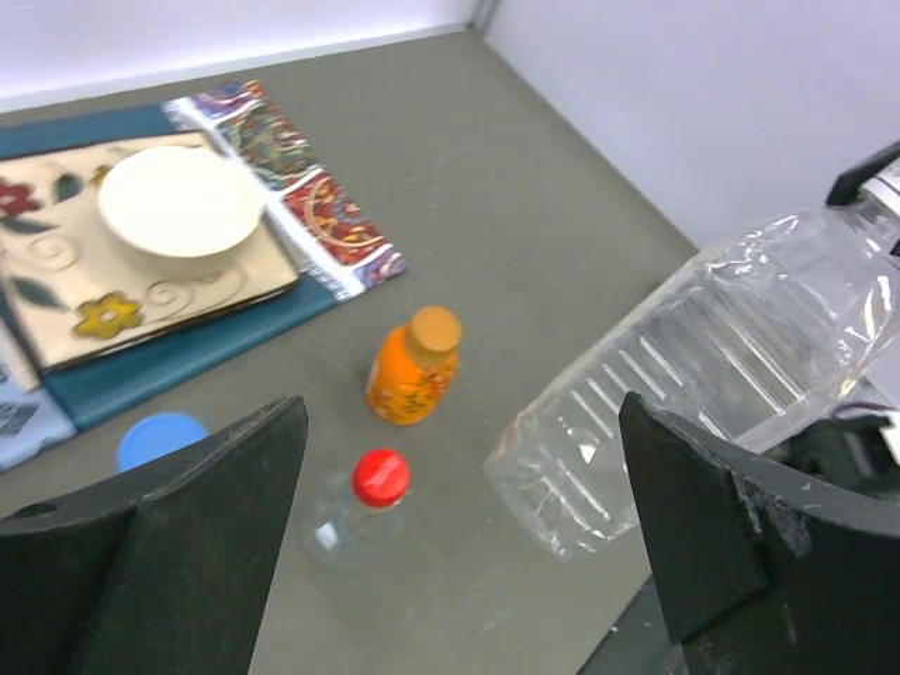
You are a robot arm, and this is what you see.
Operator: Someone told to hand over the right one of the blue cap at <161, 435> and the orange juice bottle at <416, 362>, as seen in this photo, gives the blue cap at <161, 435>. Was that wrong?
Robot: yes
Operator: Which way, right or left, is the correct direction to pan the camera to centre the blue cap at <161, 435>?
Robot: left
